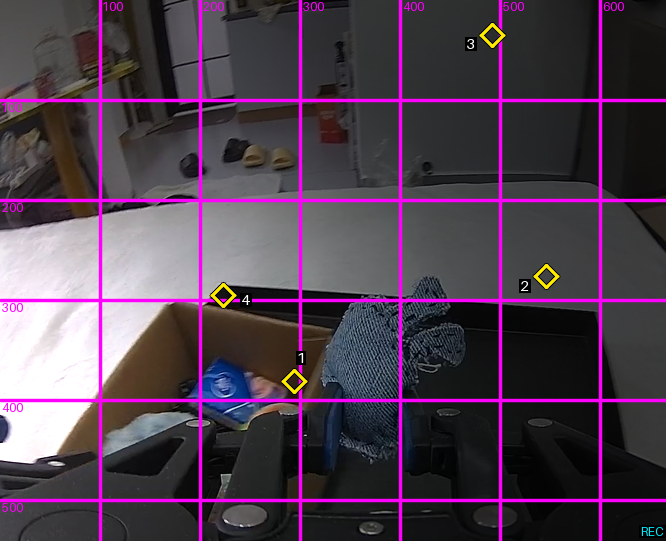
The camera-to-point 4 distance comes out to 444 mm.
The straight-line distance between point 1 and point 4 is 160 mm.
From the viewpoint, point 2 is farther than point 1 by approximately 129 mm.
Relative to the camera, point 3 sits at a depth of 1232 mm.
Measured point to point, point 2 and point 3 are 1169 mm apart.
